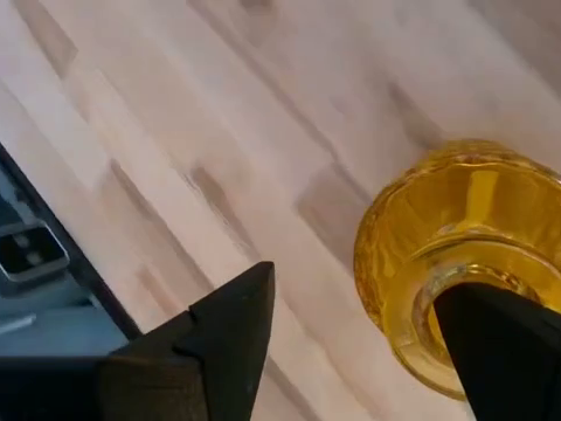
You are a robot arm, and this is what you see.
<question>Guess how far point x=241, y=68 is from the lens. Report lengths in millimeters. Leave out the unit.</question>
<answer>222</answer>
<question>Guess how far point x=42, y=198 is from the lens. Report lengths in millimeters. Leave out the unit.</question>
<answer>349</answer>
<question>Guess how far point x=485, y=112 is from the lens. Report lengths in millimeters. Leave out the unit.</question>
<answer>162</answer>
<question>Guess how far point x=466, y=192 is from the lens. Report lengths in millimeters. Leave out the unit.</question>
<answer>98</answer>
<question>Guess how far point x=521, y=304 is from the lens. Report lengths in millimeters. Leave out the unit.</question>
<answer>71</answer>
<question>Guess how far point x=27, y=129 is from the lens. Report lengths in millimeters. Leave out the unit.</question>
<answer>337</answer>
